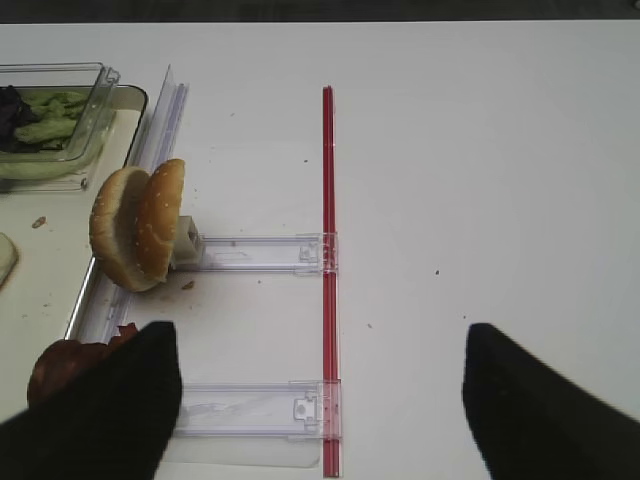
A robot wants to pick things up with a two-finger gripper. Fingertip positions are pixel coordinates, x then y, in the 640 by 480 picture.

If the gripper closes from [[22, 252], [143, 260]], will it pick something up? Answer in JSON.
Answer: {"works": false, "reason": "finger_hits_object"}

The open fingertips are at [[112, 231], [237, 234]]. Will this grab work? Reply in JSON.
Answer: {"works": false, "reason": "finger_hits_object"}

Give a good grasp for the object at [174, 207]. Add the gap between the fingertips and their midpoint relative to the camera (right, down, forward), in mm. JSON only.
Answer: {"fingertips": [[82, 216], [205, 217]], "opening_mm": 87, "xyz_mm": [-127, -6, 349]}

